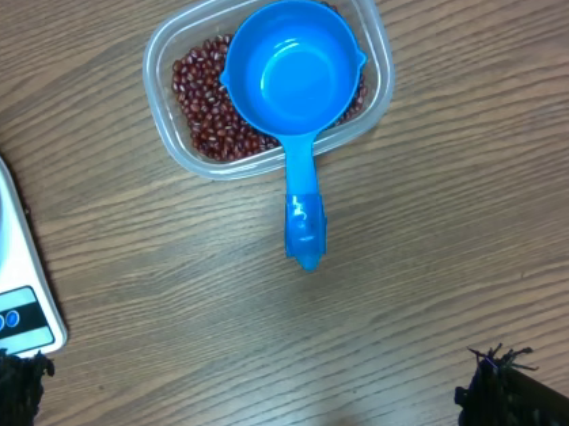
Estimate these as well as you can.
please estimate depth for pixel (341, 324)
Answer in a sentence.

Measured from the camera, pixel (341, 324) is 37.5 centimetres away.

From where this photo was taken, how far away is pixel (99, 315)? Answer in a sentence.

Pixel (99, 315) appears at a camera distance of 37.6 centimetres.

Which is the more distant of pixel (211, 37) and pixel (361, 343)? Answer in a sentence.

Comparing how far pixel (211, 37) and pixel (361, 343) are from the camera, the farther is pixel (361, 343).

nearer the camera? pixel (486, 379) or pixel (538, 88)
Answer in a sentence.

In the depth comparison of pixel (486, 379) and pixel (538, 88), the closer one is pixel (486, 379).

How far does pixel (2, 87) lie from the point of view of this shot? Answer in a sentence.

From the look of it, pixel (2, 87) is 36.1 centimetres from the camera.

